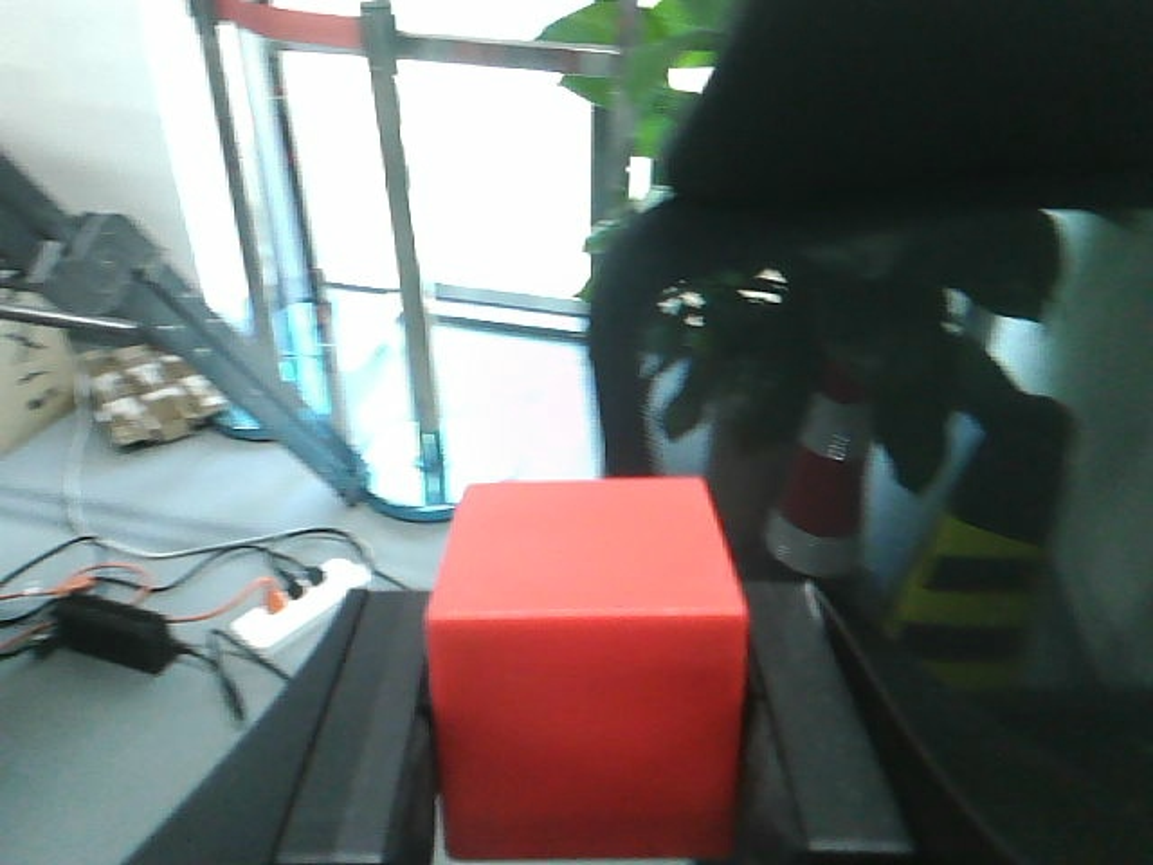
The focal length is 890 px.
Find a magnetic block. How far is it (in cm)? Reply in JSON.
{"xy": [586, 669], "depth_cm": 9.5}
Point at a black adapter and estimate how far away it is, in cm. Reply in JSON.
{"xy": [114, 635], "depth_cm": 129.4}
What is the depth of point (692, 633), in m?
0.093
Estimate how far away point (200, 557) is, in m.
1.505
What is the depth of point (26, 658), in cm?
131.6
